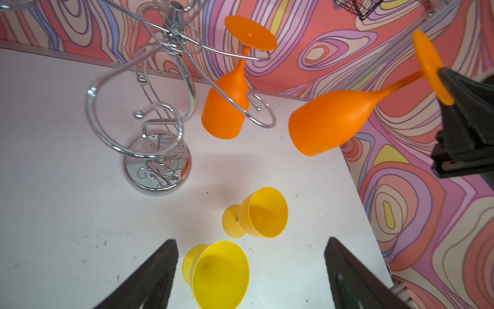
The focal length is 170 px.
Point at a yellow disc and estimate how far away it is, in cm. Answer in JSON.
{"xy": [429, 59], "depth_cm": 17.4}
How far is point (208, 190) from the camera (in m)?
0.447
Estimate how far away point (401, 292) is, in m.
0.589
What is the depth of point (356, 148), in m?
0.767
